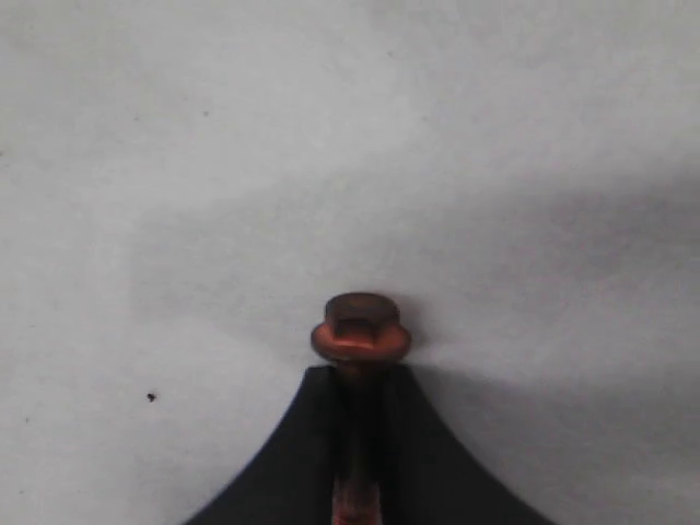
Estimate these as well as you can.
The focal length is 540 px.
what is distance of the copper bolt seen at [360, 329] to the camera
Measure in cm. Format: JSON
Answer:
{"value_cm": 10.0}
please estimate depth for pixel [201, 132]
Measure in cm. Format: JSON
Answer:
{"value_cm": 11.2}
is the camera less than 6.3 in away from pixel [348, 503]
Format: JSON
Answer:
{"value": true}
